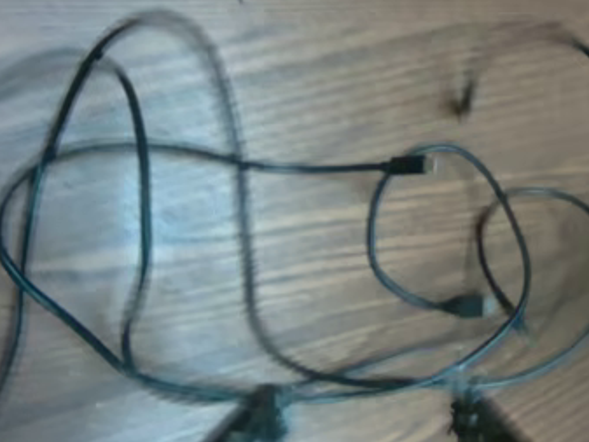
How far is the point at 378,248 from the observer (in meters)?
0.39

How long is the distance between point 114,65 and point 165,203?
0.08 metres

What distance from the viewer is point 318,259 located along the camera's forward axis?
1.229 feet

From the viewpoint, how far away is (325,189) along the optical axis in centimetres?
37.7

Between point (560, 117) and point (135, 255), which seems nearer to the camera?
point (135, 255)

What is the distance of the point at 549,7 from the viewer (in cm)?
45.0

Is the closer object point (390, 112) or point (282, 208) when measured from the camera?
point (282, 208)

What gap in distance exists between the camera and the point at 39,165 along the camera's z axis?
0.32m

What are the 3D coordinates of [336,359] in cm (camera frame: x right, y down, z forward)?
(2.8, 9.1, 37.6)

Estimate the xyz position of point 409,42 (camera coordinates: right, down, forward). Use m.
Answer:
(0.084, -0.129, 0.402)

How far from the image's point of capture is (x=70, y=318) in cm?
32.6

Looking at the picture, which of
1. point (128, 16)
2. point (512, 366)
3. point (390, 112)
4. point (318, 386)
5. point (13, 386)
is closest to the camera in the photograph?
point (13, 386)

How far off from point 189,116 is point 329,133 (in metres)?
0.09

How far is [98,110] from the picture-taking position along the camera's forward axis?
334mm

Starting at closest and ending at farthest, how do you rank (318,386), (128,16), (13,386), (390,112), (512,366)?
1. (13,386)
2. (128,16)
3. (318,386)
4. (390,112)
5. (512,366)

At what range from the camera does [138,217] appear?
339 mm

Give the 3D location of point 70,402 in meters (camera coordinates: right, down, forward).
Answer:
(-0.118, 0.098, 0.325)

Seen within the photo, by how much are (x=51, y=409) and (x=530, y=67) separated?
1.341 feet

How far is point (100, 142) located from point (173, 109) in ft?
0.15

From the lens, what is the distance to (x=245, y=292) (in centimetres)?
35.7

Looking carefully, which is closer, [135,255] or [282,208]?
[135,255]

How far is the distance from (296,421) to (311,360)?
1.54 inches

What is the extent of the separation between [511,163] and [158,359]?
11.48 inches
